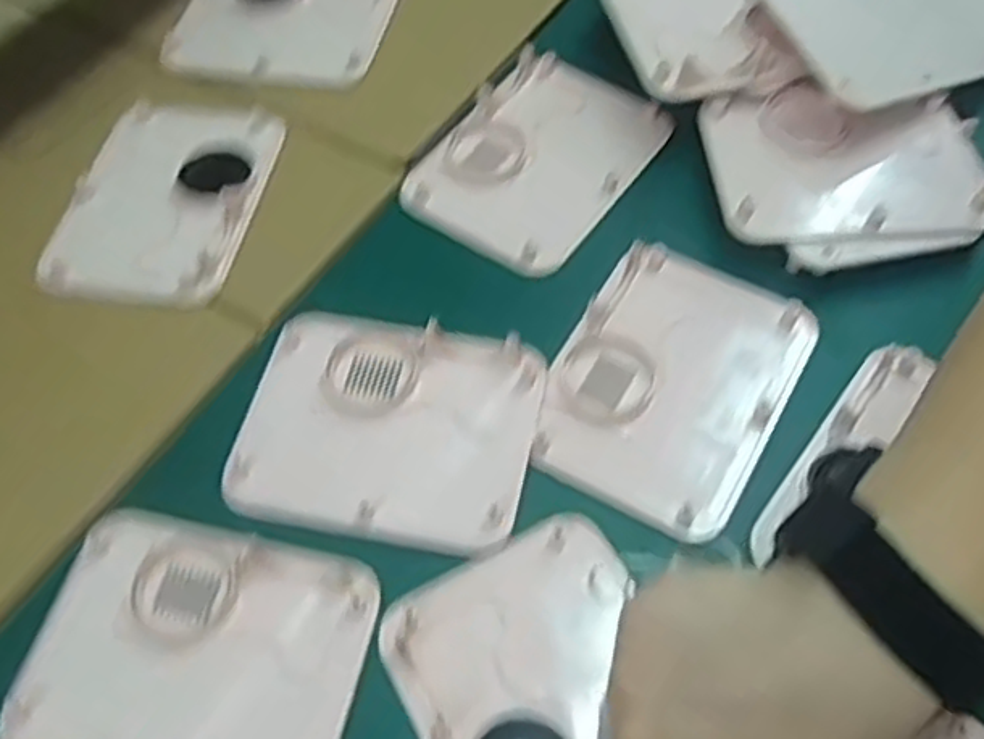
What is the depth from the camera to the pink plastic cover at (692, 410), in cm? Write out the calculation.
Opposite edges: (730, 275), (614, 506)
Actual size across the line of sight ~ 11.4 cm
Size in the image = sqrt((730 - 614)**2 + (506 - 275)**2) = 258 px
Focal length ~ 940 px
Depth = focal length * actual size / size in the image = 940 * 11.4 / 258 = 41.5 cm
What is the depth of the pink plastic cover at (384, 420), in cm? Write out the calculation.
Opposite edges: (250, 403), (529, 457)
Actual size across the line of sight ~ 12.2 cm
Size in the image = sqrt((529 - 250)**2 + (457 - 403)**2) = 284 px
Depth = focal length * actual size / size in the image = 940 * 12.2 / 284 = 40.4 cm
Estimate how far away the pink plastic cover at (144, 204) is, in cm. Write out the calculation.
Opposite edges: (40, 287), (282, 121)
Actual size across the line of sight ~ 15.0 cm
Size in the image = sqrt((282 - 40)**2 + (287 - 121)**2) = 293 px
Depth = focal length * actual size / size in the image = 940 * 15.0 / 293 = 48.1 cm
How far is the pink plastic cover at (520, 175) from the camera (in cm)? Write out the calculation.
Opposite edges: (605, 81), (464, 245)
Actual size across the line of sight ~ 11.3 cm
Size in the image = sqrt((605 - 464)**2 + (245 - 81)**2) = 216 px
Depth = focal length * actual size / size in the image = 940 * 11.3 / 216 = 49.2 cm
